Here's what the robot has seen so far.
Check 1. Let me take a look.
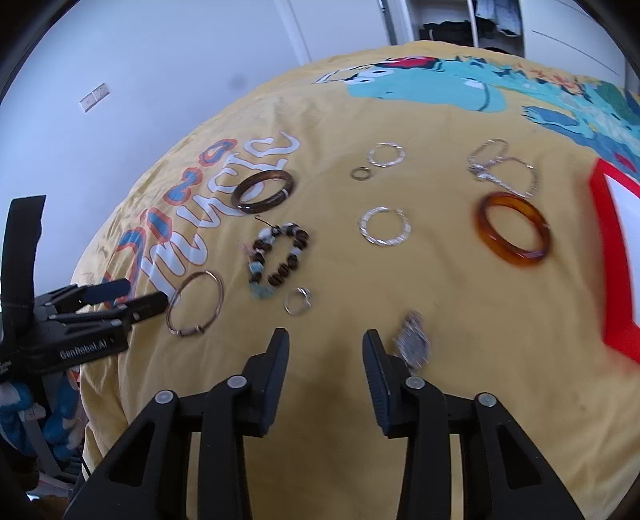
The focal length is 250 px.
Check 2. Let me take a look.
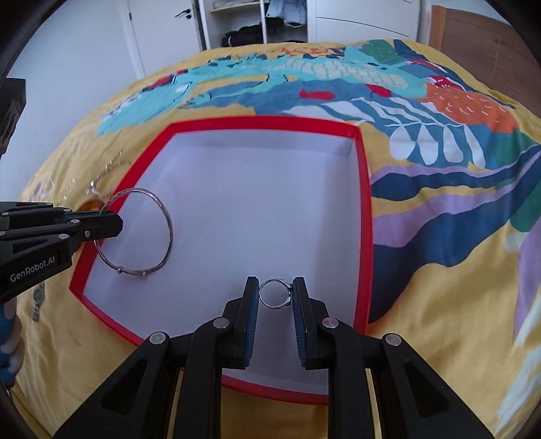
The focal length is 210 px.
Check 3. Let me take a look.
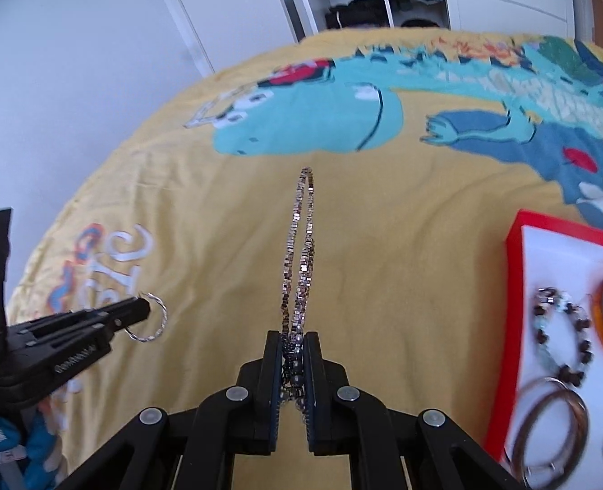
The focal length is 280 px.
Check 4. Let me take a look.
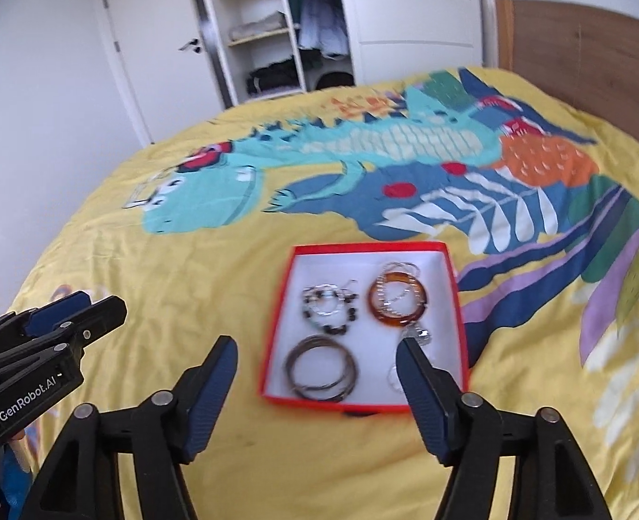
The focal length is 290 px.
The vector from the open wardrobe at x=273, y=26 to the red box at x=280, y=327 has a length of 1.61 metres.
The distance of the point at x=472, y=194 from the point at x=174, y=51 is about 2.11 metres.
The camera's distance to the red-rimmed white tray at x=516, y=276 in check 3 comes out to 0.15 metres.
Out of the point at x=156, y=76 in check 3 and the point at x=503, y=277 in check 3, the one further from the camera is the point at x=156, y=76 in check 3.
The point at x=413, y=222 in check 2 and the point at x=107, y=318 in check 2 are 0.24 metres apart.
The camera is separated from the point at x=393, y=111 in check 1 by 0.30 metres.
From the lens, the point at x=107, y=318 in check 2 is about 0.10 metres away.
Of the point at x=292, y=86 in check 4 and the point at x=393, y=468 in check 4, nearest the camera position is the point at x=393, y=468 in check 4.
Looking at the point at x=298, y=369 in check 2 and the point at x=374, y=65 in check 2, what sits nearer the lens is the point at x=298, y=369 in check 2.
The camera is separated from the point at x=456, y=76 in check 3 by 0.40 metres.
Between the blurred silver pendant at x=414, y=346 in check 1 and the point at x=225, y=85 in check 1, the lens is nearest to the blurred silver pendant at x=414, y=346 in check 1.
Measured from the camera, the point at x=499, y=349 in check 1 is 0.12 metres away.
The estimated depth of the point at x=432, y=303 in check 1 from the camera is 0.15 metres.
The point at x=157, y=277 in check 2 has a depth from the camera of 0.14 metres.
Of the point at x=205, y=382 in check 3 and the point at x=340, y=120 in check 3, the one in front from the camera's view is the point at x=205, y=382 in check 3.
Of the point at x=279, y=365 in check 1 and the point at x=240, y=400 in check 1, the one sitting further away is the point at x=279, y=365 in check 1.
